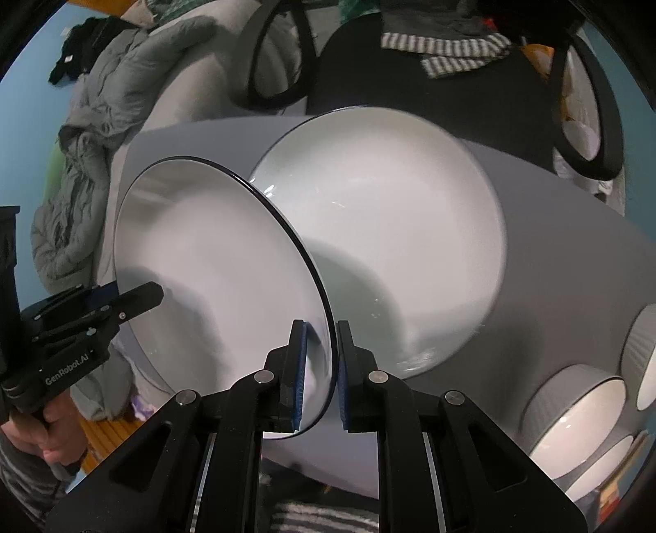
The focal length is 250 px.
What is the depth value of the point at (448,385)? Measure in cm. 16.4 cm
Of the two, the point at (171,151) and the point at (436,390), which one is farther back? the point at (171,151)
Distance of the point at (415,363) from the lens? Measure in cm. 12.8 cm
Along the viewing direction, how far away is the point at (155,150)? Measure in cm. 25.3 cm
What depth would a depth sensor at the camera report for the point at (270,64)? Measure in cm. 33.8 cm
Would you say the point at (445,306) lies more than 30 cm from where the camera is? no
